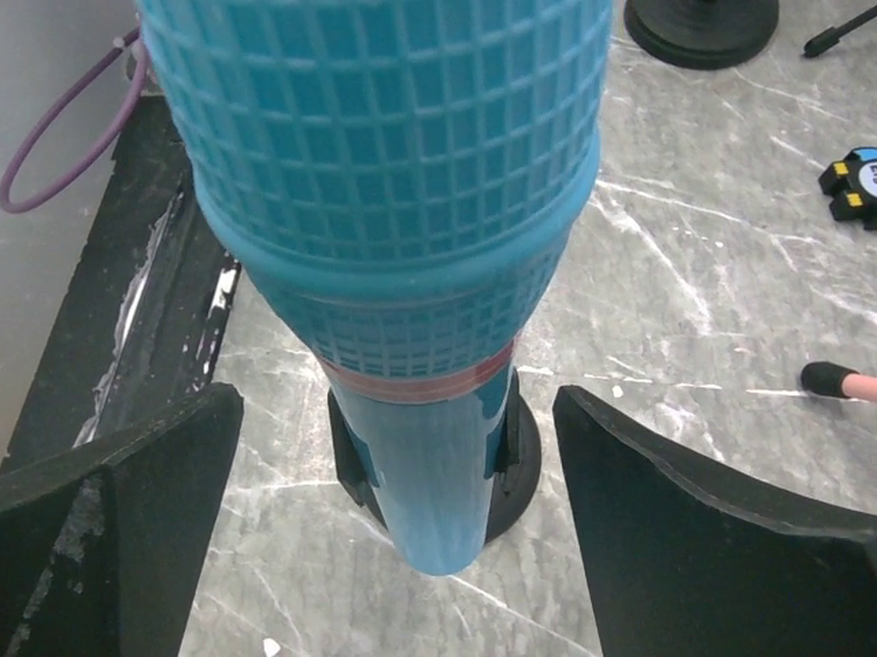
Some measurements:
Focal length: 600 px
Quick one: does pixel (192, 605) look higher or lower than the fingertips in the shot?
lower
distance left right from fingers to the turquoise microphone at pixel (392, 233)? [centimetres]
right 0.3 cm
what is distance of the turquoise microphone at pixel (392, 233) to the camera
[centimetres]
6.4 cm
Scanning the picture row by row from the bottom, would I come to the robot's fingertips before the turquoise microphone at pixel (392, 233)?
yes
